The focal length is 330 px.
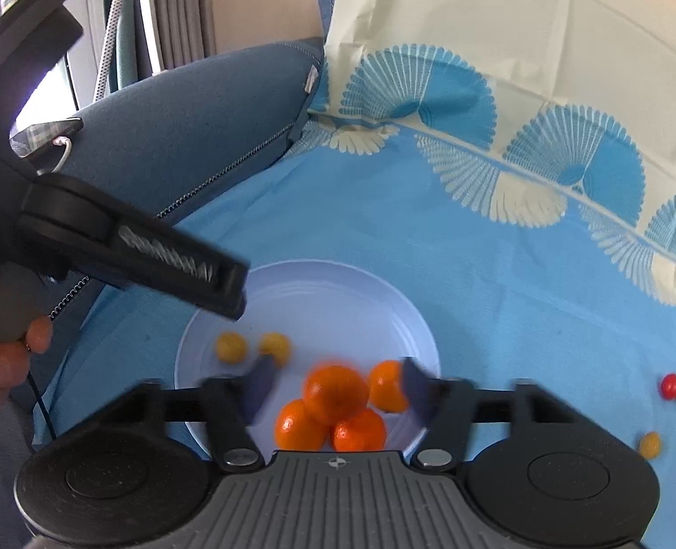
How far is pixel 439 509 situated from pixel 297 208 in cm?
36.0

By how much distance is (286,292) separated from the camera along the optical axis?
280 mm

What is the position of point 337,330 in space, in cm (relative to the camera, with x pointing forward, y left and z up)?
(26.1, 0.1, -4.5)

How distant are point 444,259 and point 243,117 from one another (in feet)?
1.004

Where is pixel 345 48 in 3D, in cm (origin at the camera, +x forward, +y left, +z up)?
(44.0, -1.2, 36.6)

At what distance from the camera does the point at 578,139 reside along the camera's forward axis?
0.377 meters

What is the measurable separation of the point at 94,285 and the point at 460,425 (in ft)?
1.087

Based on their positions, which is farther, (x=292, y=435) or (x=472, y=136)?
(x=472, y=136)

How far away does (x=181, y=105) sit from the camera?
12.20 inches

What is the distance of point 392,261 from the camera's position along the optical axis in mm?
326

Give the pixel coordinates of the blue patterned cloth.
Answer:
[496,272]

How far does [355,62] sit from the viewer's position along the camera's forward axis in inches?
17.54

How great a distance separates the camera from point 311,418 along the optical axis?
186mm

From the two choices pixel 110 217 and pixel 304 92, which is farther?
pixel 304 92

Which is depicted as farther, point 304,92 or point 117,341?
point 304,92

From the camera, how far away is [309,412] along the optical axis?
7.29 inches

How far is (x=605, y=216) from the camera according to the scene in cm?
39.6

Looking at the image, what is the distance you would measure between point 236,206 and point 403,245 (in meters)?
0.195
